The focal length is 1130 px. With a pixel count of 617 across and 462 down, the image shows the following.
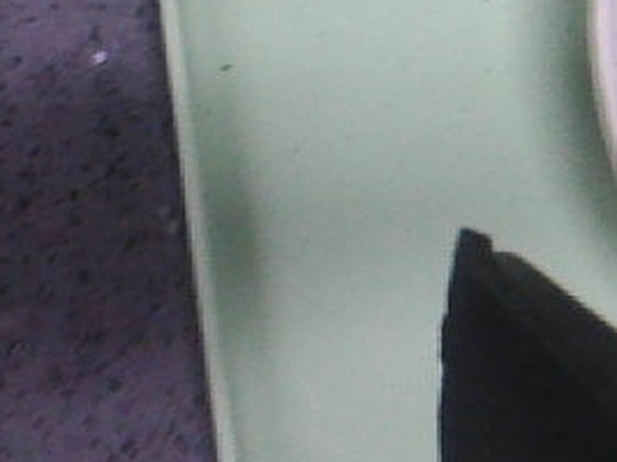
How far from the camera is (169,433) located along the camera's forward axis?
237 millimetres

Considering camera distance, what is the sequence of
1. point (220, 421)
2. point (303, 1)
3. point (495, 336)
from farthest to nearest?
point (303, 1) > point (220, 421) > point (495, 336)

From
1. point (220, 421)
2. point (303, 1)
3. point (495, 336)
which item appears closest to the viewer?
point (495, 336)

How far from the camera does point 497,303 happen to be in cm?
10.6

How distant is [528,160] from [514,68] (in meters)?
0.021

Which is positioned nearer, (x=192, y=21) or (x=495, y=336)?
(x=495, y=336)

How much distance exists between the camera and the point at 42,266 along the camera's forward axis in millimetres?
231

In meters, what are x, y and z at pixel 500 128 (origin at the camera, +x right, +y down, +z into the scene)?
(0.043, -0.023, 0.262)

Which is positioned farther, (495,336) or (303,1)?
(303,1)

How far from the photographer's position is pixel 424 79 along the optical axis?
25.7cm

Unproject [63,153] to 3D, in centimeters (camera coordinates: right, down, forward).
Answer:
(-5.1, -1.6, 23.4)

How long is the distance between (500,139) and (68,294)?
10.3cm

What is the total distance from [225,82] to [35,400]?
7.6 cm

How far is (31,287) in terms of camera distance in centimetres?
23.0

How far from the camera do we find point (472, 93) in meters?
0.260

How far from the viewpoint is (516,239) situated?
26.1 cm

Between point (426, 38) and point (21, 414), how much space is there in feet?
0.392

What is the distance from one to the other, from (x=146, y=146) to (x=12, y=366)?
5.2 cm

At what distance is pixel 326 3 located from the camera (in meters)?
0.252

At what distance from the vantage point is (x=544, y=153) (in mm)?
264

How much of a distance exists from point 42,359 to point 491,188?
0.105m

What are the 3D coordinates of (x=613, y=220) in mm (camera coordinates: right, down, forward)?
(69, -3, 268)
